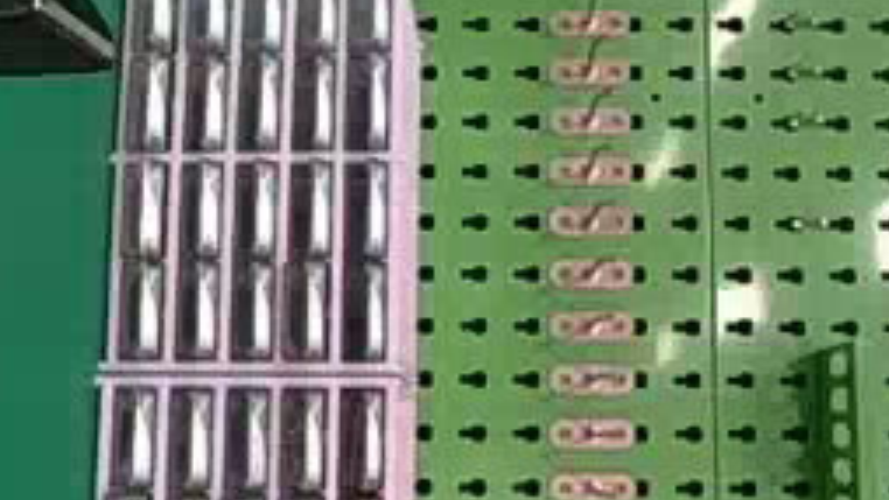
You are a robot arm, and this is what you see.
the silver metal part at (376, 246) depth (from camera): 22 in.
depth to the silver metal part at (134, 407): 22 in.
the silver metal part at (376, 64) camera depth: 22 in.
